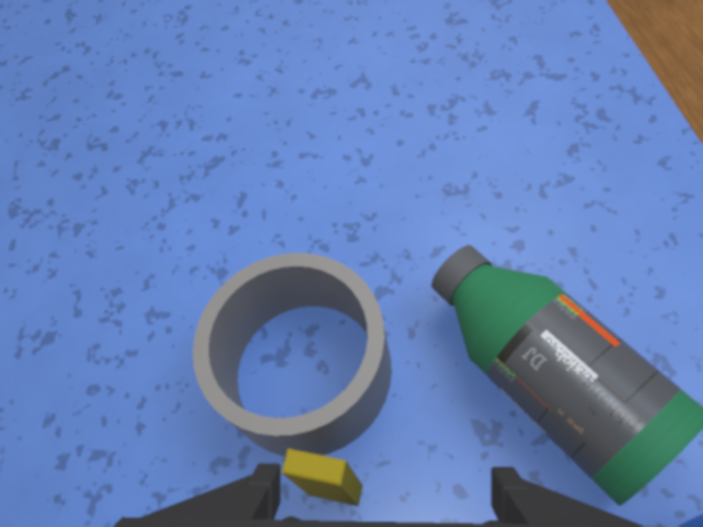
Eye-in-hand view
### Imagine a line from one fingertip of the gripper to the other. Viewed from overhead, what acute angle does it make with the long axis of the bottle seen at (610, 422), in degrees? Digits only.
50

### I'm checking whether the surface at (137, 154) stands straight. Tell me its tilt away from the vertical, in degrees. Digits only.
90

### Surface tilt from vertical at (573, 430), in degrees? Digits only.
32

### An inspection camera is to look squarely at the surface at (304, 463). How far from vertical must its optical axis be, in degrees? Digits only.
0

